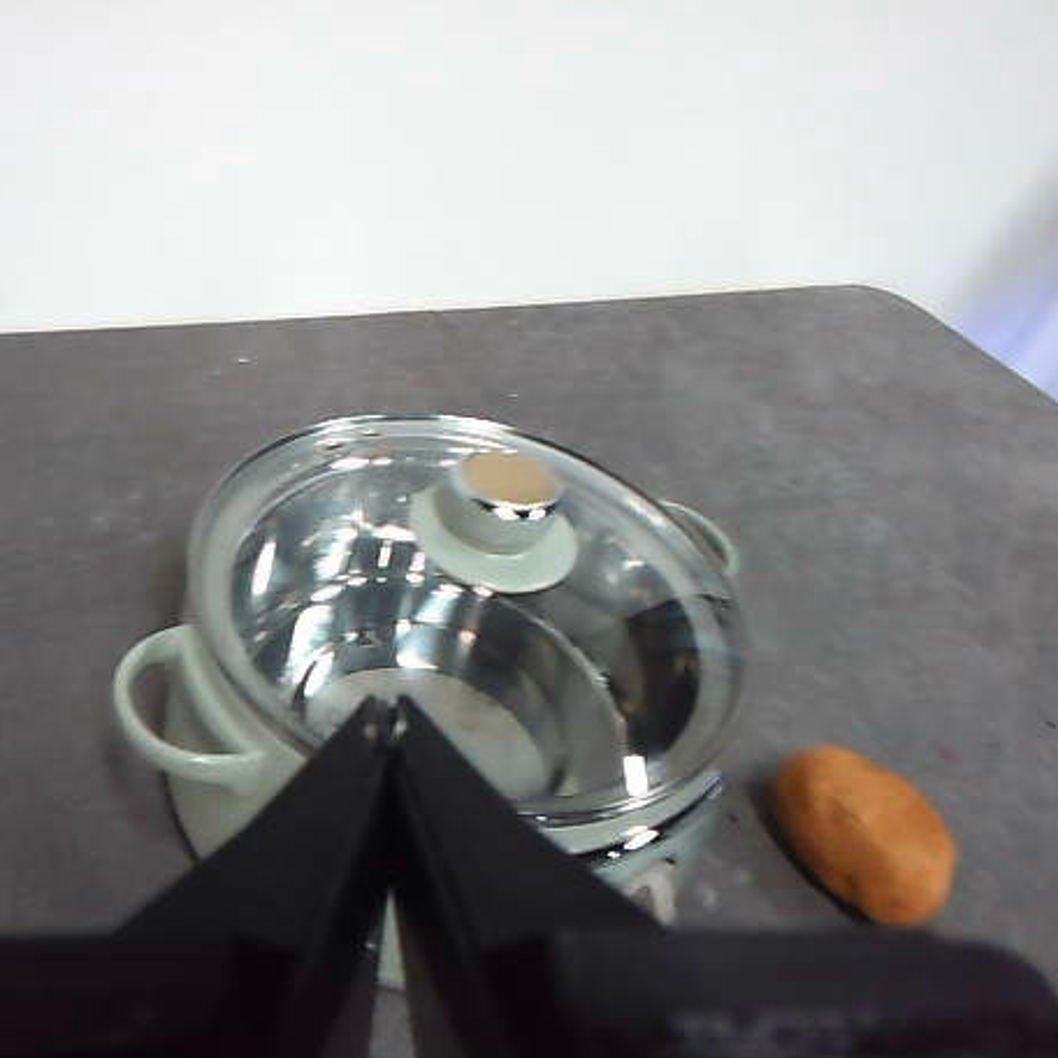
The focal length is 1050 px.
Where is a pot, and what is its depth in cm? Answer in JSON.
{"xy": [439, 657], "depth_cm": 56.6}
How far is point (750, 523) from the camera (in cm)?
76.1
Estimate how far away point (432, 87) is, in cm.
80.4
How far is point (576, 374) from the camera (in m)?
0.890
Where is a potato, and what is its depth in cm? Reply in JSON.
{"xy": [866, 829], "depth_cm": 49.8}
